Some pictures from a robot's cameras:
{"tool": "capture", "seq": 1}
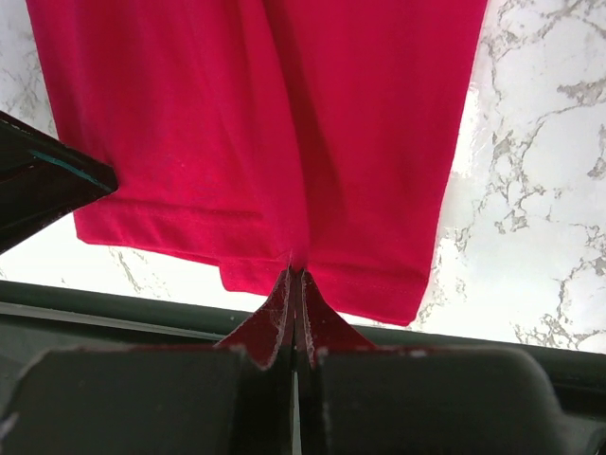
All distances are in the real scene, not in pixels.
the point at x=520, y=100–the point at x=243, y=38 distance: 11.0cm
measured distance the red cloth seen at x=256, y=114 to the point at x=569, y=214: 13.4cm
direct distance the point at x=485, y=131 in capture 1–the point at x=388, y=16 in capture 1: 5.7cm
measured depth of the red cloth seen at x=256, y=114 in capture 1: 15.8cm
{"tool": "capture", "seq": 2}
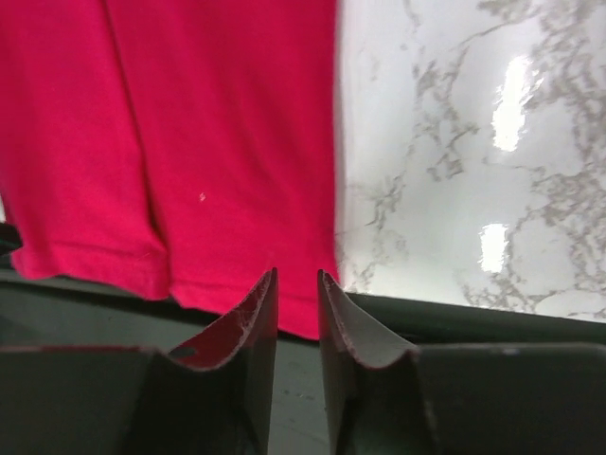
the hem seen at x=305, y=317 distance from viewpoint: 18.4cm
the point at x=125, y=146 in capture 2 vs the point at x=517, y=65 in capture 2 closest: the point at x=517, y=65 in capture 2
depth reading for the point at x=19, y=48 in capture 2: 18.0cm
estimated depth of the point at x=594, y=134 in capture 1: 13.5cm
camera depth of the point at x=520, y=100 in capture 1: 13.6cm
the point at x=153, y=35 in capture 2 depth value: 15.4cm
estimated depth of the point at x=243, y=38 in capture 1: 14.9cm
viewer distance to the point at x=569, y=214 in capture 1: 14.7cm
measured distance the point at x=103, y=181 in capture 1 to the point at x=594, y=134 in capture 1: 20.7cm
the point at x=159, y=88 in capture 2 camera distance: 16.3cm
